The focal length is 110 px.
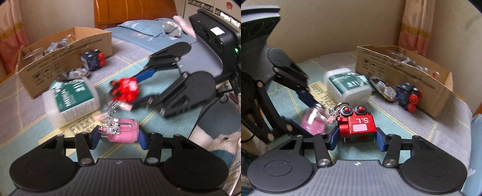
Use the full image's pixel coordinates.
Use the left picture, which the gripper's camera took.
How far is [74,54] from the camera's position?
22.1 centimetres

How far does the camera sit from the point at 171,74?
26.4 centimetres

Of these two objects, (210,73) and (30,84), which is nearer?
(210,73)

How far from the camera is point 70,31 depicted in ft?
1.21

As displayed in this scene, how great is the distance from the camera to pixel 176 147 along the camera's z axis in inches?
2.92

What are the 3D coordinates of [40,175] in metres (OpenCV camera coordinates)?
(-0.041, 0.038, 0.037)

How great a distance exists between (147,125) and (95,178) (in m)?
0.14

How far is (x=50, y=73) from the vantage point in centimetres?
20.1

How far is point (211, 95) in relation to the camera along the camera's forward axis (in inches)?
3.69

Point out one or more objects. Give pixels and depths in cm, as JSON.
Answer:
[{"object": "pink bottle", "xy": [122, 133], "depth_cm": 13.4}]

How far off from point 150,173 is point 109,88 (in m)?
0.19

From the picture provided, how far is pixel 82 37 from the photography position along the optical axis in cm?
37.4

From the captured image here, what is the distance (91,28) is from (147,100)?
308 millimetres

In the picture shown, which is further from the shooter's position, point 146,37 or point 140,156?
point 146,37

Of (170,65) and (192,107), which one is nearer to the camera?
(192,107)

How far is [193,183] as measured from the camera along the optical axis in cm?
3.5

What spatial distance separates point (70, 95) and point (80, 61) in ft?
0.42

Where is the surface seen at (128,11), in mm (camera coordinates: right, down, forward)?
(102, -1003, 953)
